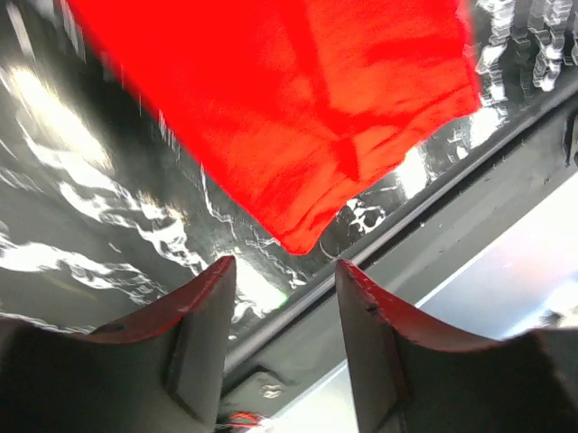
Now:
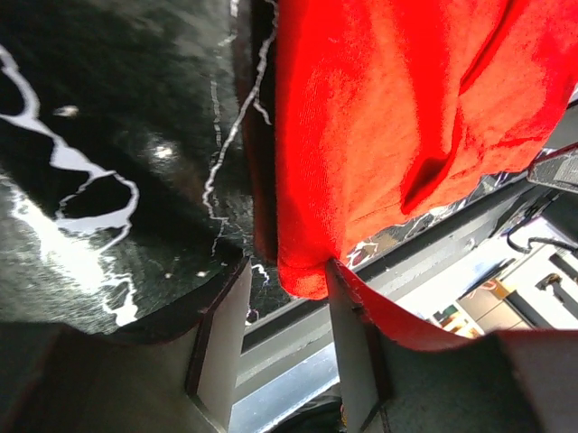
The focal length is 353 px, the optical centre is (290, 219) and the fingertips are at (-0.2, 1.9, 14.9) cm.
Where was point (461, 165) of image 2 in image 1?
[372, 141]
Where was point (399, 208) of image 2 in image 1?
[351, 180]
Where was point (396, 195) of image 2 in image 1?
[340, 173]
